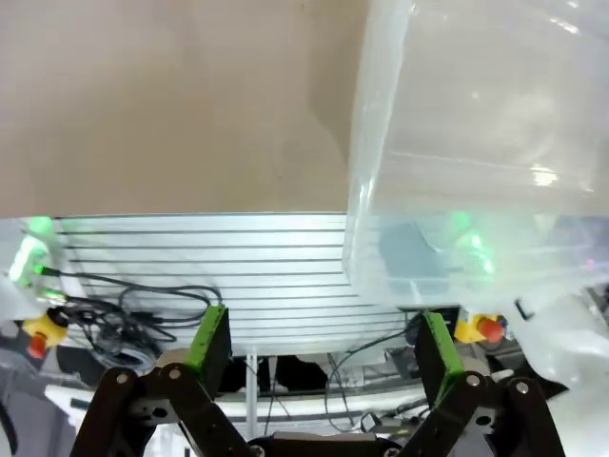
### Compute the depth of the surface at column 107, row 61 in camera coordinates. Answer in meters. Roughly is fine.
0.18m.

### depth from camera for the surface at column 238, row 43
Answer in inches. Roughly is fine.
7in.

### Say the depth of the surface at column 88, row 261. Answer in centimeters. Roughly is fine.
47cm.

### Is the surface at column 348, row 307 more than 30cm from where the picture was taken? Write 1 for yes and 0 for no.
1

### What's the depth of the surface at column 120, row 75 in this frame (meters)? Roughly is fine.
0.19m.

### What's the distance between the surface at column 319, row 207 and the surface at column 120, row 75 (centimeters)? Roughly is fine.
18cm.

